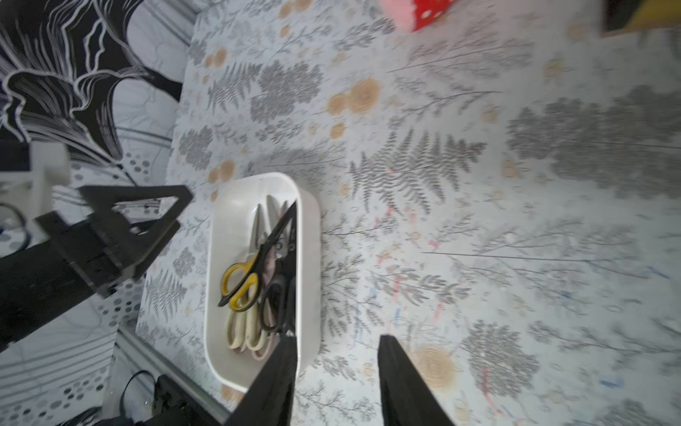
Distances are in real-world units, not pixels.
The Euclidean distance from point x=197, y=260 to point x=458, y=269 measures 45.1 centimetres.
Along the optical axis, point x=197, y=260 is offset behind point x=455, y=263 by 21.2 centimetres.
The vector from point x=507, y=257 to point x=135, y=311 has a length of 79.7 centimetres.
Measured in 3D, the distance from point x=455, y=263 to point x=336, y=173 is 18.1 centimetres.
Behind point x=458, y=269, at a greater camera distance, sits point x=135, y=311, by 35.7 centimetres.
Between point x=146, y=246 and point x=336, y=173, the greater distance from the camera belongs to point x=336, y=173.
